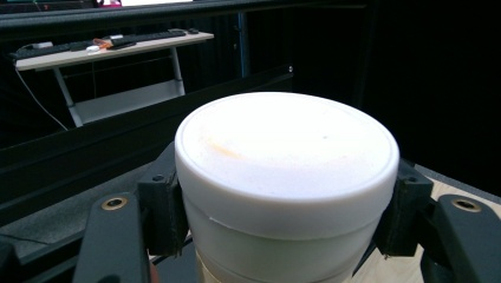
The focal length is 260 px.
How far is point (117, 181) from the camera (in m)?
1.524
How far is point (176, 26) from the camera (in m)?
1.835
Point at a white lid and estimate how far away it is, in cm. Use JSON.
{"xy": [287, 157], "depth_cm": 6.6}
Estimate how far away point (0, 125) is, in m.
1.600
